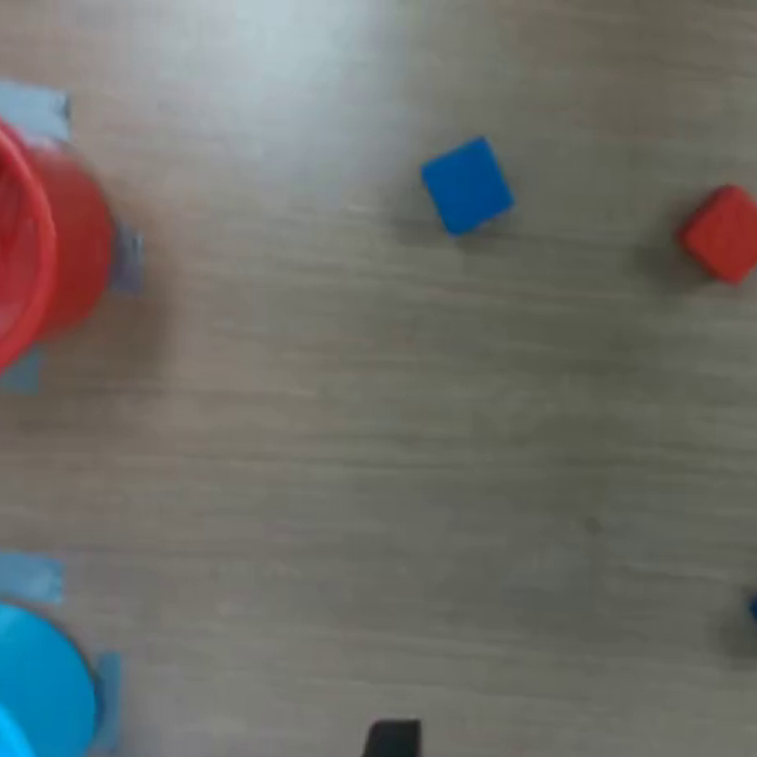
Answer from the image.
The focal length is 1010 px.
Operator: If a plate must go to the right of both the blue cube at (x=465, y=182) and the red plastic cup at (x=43, y=230) in the image, which one must it go beside, the red plastic cup at (x=43, y=230) or the blue cube at (x=465, y=182)?
Robot: the blue cube
Operator: To help someone find the light blue plastic cup at (x=32, y=681), should I tell them to look right of the red cube at (x=729, y=235) in the image?
Robot: no
Operator: If the arm is centered on the blue cube at (x=465, y=182) and needs to be centered on the red plastic cup at (x=43, y=230), does it move left or right in the camera view?
Robot: left
Operator: Which side of the red cube at (x=729, y=235), right or left from the camera's view, is nearer to the light blue plastic cup at (x=32, y=681) for a hand to reach in?
Robot: left
